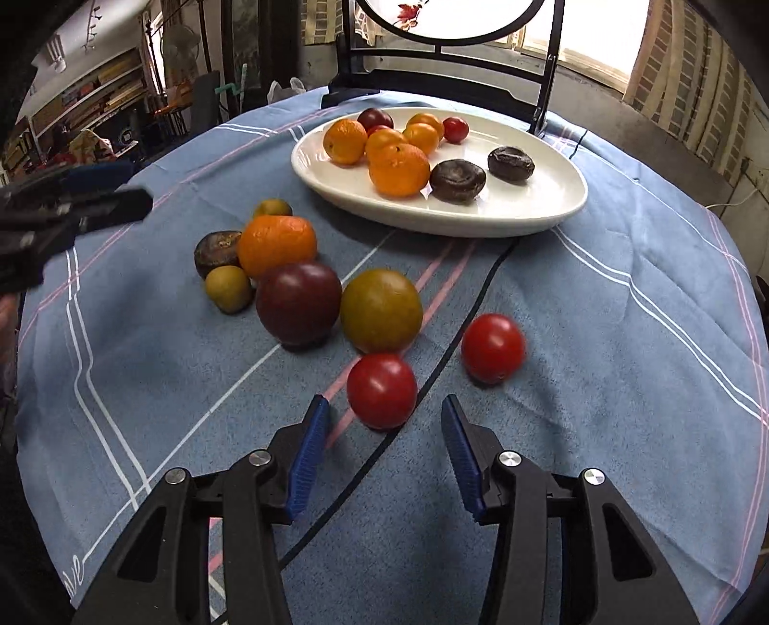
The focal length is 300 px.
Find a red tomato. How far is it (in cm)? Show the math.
Location: (382, 390)
Edge pixels: (379, 353), (385, 431)
Size in the image = √((385 − 379)² + (431 − 353)²) = 78 px
Actual size ≈ 3.1 cm
Distance = focal length × actual size ÷ size in the image = 300 × 3.1 ÷ 78 = 11.9 cm
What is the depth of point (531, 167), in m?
0.211
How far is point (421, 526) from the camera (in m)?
0.096
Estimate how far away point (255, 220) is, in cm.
14.7
